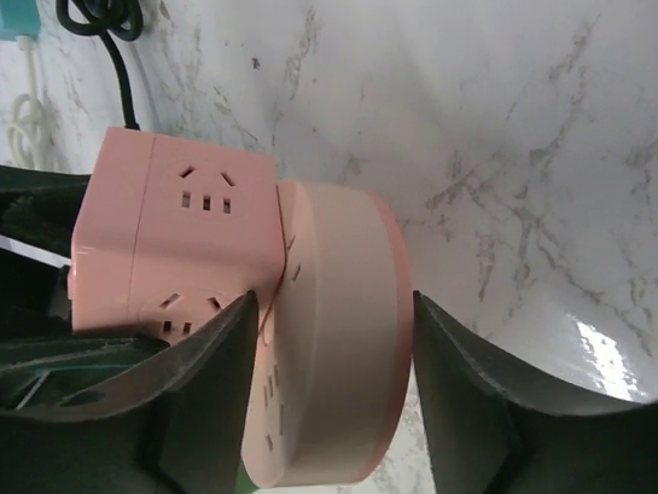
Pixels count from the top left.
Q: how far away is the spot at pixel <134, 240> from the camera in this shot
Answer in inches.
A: 5.1
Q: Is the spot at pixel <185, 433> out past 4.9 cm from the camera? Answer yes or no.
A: Yes.
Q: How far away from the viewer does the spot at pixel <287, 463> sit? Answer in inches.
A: 4.9
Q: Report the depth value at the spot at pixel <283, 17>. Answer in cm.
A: 20.8
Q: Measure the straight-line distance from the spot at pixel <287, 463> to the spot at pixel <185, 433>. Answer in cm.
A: 5.2
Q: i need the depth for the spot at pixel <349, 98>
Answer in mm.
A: 191
